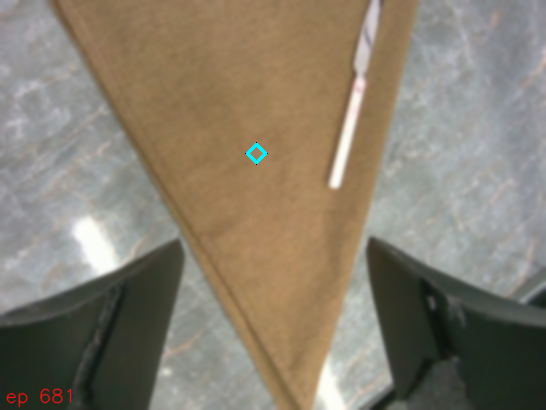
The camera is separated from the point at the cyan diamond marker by 12.3 inches.
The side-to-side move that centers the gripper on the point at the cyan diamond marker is 0.7 inches to the left.
